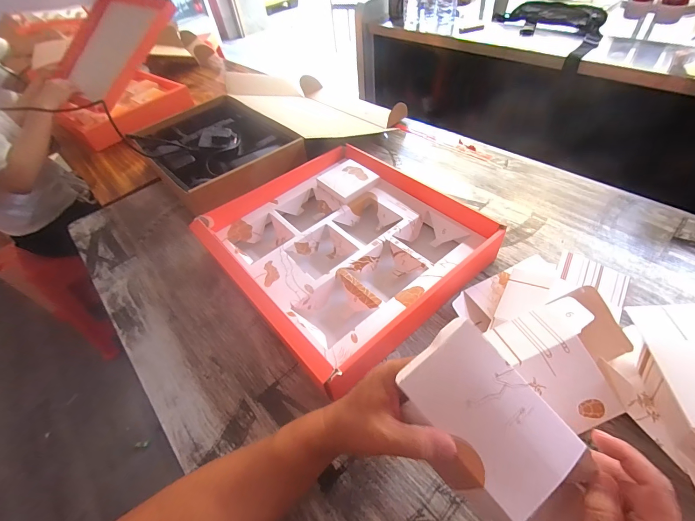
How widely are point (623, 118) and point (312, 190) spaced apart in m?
0.820

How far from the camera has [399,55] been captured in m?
2.164

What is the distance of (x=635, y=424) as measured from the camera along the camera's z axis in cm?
34.2

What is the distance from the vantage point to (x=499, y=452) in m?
0.263

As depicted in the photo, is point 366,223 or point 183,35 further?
point 183,35

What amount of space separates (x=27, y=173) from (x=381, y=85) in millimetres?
1988

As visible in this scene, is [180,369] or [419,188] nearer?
[180,369]

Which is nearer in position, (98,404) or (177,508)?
(177,508)

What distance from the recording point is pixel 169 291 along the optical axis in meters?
0.552

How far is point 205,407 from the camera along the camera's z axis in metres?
0.420

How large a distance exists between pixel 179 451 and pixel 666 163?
1209 millimetres

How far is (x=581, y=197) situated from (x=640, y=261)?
0.155 meters

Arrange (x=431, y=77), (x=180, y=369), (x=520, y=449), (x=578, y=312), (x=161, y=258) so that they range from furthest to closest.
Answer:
(x=431, y=77) → (x=161, y=258) → (x=180, y=369) → (x=578, y=312) → (x=520, y=449)

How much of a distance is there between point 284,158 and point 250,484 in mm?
573

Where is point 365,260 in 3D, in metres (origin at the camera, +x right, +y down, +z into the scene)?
(0.028, 0.000, 0.512)

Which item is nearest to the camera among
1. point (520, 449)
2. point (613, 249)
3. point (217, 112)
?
point (520, 449)

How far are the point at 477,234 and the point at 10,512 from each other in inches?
62.07

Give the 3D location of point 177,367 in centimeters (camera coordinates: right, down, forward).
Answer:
(-23.5, 14.8, 45.9)

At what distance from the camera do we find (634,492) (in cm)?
24.5

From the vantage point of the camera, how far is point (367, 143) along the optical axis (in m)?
0.803

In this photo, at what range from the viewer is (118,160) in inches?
35.56

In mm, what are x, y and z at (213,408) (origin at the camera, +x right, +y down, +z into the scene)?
(-168, 186, 418)

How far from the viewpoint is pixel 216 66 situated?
1.403 m
